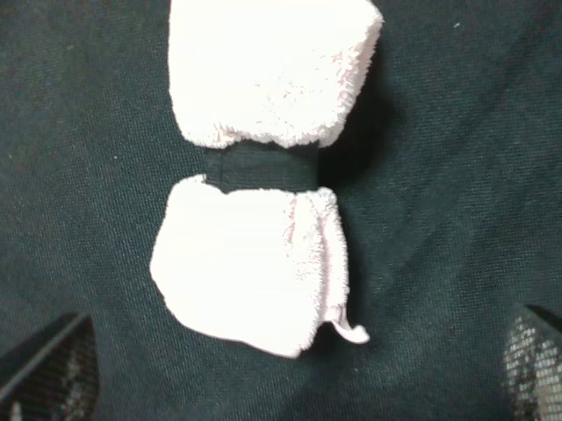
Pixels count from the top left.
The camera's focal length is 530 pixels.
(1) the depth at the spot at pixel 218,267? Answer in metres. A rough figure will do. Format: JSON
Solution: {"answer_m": 0.23}
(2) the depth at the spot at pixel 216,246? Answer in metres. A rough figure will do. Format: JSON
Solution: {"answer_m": 0.23}
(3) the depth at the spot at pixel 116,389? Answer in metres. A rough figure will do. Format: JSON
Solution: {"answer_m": 0.32}
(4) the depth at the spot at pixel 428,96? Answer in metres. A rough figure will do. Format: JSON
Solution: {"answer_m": 0.29}
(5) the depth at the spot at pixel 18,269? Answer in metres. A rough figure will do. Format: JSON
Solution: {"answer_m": 0.32}
